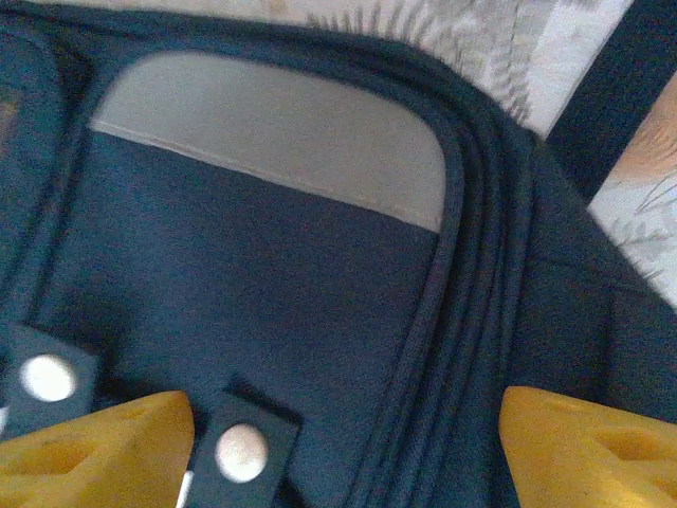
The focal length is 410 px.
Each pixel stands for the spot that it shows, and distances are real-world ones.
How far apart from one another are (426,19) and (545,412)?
15.2cm

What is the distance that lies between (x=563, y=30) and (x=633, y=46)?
0.076 feet

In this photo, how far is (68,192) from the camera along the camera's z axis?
0.426 ft

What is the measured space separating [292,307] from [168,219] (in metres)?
0.045

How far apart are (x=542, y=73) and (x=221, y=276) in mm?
134

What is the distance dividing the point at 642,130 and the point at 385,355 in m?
0.119

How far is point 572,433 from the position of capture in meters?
0.068

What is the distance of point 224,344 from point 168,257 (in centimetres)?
3.0

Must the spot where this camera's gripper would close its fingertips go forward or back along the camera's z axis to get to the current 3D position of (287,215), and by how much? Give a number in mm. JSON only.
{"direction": "forward", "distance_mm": 21}

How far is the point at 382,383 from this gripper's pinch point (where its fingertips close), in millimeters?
14

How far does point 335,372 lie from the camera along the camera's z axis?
0.106 m

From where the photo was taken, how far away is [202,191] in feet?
0.389

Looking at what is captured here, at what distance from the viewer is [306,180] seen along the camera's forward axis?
115mm

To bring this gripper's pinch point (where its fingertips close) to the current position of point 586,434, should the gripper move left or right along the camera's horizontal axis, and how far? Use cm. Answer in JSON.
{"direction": "right", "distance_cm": 4.0}

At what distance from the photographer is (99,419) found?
7.7cm

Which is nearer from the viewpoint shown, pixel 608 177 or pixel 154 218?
pixel 154 218

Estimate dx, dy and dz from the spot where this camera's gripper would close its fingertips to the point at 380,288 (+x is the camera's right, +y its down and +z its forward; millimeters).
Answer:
(9, -27, 14)

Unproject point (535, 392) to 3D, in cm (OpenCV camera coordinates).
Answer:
(4.0, 2.8, 8.4)

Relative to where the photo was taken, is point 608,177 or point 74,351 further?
point 608,177

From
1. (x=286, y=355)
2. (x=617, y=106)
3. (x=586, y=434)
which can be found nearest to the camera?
(x=586, y=434)

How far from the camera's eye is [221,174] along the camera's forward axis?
0.119 metres

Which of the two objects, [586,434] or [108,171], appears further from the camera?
[108,171]

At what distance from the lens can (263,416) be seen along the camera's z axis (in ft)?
0.343

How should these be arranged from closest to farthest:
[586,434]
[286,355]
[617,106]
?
[586,434]
[286,355]
[617,106]

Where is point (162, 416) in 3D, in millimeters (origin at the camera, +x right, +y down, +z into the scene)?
(-35, 32, 80)

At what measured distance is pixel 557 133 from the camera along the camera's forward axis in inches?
5.75

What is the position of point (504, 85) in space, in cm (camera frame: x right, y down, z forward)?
(6.1, -6.3, 15.4)
